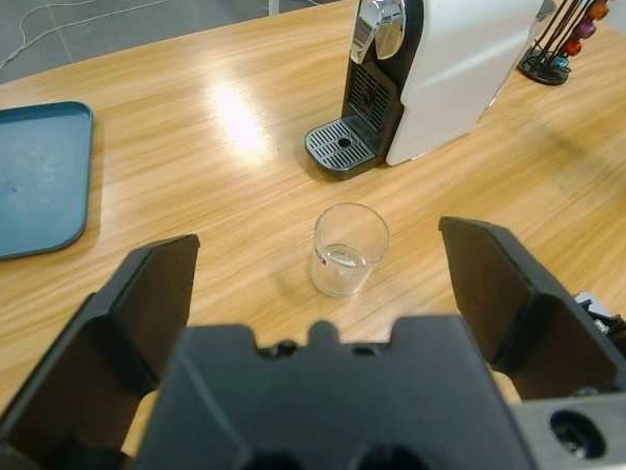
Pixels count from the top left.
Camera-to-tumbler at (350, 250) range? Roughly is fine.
about 37 centimetres
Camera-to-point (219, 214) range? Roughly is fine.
about 39 centimetres
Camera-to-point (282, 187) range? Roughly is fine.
about 42 centimetres
